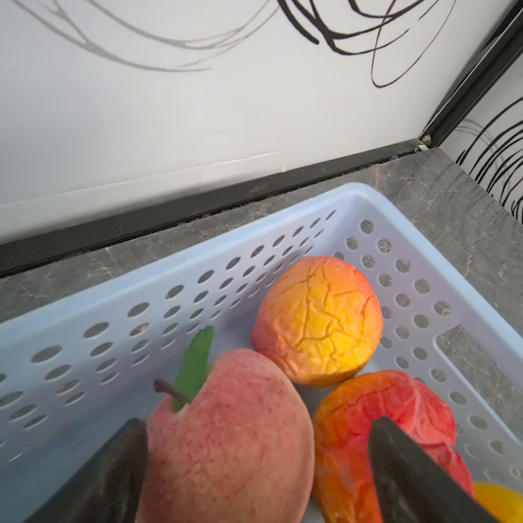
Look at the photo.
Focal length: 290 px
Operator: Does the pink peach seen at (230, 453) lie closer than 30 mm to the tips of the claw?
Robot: Yep
